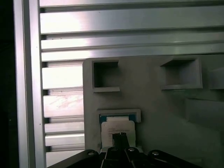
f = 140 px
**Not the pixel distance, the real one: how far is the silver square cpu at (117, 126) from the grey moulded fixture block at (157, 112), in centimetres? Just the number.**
6.1

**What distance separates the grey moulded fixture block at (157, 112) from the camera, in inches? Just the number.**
7.5

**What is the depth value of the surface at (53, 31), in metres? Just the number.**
0.199

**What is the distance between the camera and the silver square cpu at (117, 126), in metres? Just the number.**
0.174

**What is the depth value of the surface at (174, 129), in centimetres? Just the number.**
19.2

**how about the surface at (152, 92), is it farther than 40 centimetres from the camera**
No

